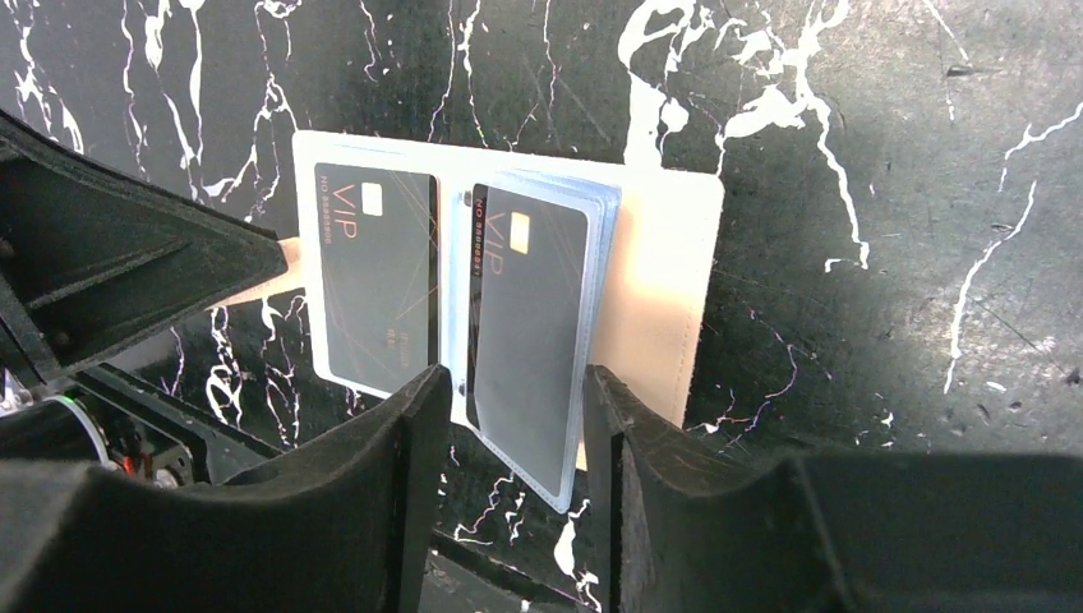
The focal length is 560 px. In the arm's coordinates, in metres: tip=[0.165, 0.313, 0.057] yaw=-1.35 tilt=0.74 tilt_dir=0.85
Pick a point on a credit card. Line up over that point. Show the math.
Credit card: at (377, 203)
Going straight down, the gripper lands at: (538, 359)
Gap right in the image: about -0.070 m
Gap up in the image: about 0.039 m
Image right, in the arm's axes = (cos(yaw), sin(yaw)) = (cos(-1.35), sin(-1.35)) = (0.219, -0.976)
Image up, in the arm's axes = (-sin(yaw), cos(yaw)) = (0.976, 0.219)
Move = gap right * image right + gap up * image up = -0.070 * (0.219, -0.976) + 0.039 * (0.976, 0.219) = (0.023, 0.077) m
Goal = tip + move = (0.165, 0.313) + (0.023, 0.077) = (0.188, 0.390) m
Length of the move = sqrt(0.023^2 + 0.077^2) = 0.080 m
Lined up to begin with (within 0.02 m)? 0.080 >= 0.02, so no
